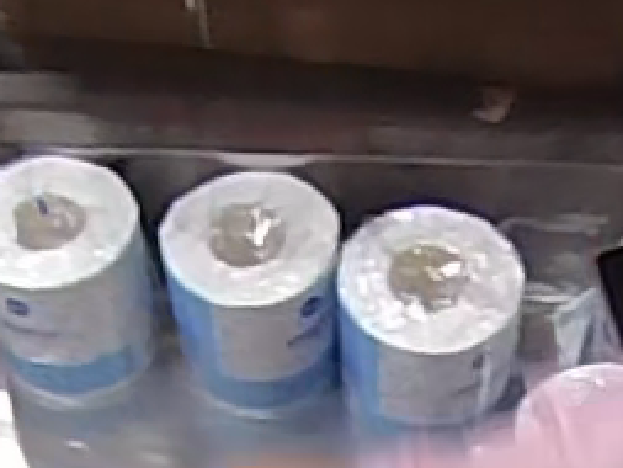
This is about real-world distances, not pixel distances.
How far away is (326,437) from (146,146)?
0.210 metres

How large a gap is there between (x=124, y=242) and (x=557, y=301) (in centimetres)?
29.0

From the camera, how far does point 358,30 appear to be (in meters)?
0.836

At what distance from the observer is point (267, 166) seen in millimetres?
832

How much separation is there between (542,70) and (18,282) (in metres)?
0.334

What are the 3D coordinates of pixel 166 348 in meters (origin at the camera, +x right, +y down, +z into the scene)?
(-0.091, 0.072, 0.870)

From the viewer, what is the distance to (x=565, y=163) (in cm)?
81.5

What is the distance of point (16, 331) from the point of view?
81.2 centimetres

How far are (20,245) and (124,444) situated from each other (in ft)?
0.551

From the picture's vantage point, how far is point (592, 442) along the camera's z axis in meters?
0.450

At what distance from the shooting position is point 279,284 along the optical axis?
0.781 m

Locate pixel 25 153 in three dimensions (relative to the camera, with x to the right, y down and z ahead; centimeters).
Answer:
(-17.0, -4.7, 82.8)

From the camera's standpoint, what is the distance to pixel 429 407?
30.85 inches

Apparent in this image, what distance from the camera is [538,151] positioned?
810 mm

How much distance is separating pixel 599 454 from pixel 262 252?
0.375m

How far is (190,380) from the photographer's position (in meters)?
0.862

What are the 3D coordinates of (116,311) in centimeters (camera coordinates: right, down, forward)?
(-11.3, 4.5, 80.7)
